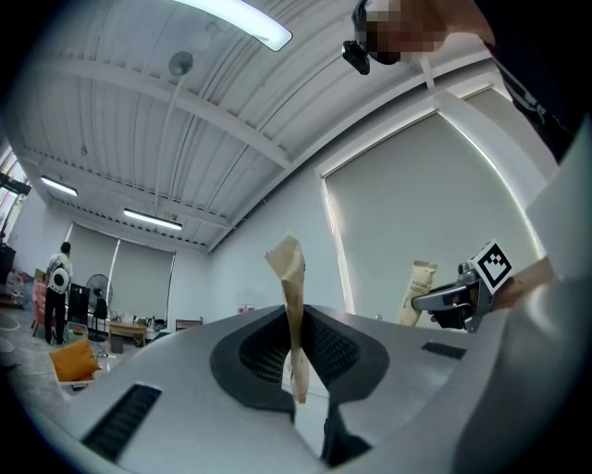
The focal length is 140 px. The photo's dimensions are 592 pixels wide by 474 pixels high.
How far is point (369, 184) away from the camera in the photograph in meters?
1.250

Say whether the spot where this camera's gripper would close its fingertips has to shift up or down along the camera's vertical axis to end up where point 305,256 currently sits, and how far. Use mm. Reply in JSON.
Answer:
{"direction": "down", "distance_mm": 142}

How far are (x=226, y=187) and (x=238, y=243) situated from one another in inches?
43.65

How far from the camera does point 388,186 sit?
1107mm

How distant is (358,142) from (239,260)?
257.5 centimetres

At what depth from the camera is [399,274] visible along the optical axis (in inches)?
35.19

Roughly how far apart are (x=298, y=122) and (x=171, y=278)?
4680 mm

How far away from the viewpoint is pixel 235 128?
1.167m

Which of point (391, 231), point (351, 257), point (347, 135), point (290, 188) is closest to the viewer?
point (391, 231)

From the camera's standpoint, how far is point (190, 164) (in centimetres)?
159.8

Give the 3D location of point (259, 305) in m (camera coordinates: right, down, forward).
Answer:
(-0.468, 0.894, 1.682)

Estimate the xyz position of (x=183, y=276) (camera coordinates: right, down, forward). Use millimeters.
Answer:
(-3262, 1144, 3374)

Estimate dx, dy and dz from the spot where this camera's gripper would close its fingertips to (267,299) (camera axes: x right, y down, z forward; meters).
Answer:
(-0.347, 0.710, 1.504)

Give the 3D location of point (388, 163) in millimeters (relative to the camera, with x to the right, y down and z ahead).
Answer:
(919, -735, 1151)

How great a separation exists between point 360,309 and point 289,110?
6.858ft

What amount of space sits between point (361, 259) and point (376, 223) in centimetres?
34.2

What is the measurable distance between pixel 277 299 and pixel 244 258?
3.679ft

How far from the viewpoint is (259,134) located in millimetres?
1410

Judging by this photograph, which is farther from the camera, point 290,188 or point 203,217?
point 203,217

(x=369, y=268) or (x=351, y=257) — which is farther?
(x=351, y=257)

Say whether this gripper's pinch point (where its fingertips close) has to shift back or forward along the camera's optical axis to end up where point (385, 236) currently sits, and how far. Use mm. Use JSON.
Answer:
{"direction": "forward", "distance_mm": 934}

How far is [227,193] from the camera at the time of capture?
2.260 meters

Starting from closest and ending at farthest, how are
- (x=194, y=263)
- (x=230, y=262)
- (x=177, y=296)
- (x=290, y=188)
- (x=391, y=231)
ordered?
(x=391, y=231) → (x=290, y=188) → (x=230, y=262) → (x=177, y=296) → (x=194, y=263)

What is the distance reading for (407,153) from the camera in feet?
3.335

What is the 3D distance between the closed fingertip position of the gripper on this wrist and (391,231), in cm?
119.4

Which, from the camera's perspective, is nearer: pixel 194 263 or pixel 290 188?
pixel 290 188

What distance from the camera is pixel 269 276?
1701 mm
